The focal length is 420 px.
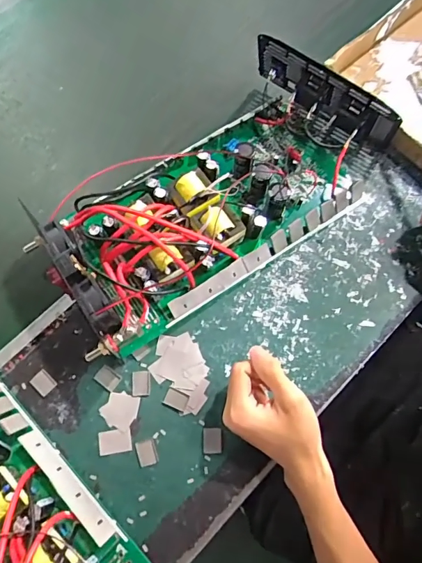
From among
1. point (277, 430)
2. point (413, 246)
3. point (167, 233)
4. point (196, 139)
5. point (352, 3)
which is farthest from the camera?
point (352, 3)

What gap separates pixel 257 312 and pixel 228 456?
151mm

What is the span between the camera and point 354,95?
0.463 metres

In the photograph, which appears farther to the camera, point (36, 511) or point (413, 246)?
point (413, 246)

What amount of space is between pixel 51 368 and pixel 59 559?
0.175 meters

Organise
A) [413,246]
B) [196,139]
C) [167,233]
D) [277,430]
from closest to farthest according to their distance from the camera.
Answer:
[277,430], [167,233], [413,246], [196,139]

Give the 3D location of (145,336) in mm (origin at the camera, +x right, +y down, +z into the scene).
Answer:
(-69, 59, 447)

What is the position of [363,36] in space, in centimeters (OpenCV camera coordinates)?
(20.0, -32.0, 55.2)

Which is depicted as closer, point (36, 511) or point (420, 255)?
point (36, 511)

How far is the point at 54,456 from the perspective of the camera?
41.6 cm

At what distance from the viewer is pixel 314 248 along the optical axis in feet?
1.596

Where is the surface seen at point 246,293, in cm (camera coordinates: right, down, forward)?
(4.0, 1.4, 47.1)

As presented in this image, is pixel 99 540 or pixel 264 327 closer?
pixel 99 540

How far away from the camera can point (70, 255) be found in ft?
1.363

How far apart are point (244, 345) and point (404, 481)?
288 millimetres

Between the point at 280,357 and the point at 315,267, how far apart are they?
0.110 meters

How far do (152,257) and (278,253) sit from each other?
0.142m

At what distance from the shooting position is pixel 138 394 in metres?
0.439

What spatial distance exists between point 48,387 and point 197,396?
15.8 centimetres

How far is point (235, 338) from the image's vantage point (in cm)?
45.6

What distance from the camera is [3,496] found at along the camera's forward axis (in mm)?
373

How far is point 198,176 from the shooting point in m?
0.480

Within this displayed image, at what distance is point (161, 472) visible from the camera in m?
0.417
